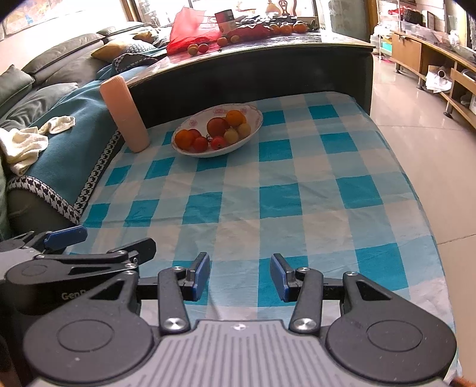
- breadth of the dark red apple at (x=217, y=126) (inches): 1.6
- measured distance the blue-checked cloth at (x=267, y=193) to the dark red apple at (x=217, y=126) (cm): 16.9
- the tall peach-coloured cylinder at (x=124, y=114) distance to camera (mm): 390
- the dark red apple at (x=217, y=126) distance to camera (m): 0.380
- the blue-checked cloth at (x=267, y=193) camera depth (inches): 11.8
